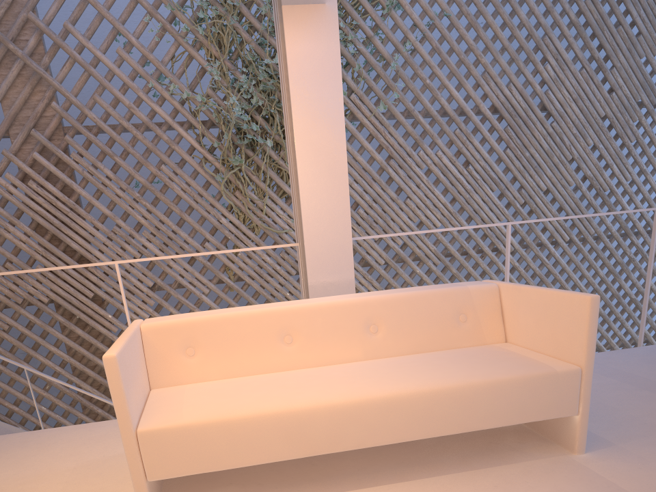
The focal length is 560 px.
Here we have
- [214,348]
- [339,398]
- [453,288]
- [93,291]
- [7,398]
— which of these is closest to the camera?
[339,398]

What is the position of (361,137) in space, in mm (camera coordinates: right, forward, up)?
(186, 3557, 549)

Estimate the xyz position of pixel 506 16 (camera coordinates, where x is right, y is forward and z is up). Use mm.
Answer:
(987, 3816, 1175)

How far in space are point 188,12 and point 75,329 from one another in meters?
2.53

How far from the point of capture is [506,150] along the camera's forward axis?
3.84 meters

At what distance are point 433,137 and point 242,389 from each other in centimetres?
276

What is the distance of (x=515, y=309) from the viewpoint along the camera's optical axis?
148 centimetres

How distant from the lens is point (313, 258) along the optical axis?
1831 mm

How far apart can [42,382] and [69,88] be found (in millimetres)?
2095

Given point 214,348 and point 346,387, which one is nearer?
point 346,387

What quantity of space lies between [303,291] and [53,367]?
1.84m

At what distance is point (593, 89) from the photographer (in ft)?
13.2

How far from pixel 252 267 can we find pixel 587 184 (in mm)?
3347

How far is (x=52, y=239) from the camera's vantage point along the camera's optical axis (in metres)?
3.13

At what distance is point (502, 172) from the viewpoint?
3.92 meters

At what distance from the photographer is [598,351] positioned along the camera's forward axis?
4.23 meters

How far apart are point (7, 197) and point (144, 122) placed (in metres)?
0.76

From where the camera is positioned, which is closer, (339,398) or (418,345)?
(339,398)

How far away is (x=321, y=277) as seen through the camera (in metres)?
1.84

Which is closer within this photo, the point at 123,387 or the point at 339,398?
the point at 123,387

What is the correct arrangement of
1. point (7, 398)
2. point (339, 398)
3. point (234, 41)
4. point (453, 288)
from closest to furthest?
point (339, 398), point (453, 288), point (234, 41), point (7, 398)

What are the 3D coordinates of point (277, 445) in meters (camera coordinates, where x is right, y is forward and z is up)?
(-0.10, 1.06, -0.37)

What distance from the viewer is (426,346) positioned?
4.83 feet
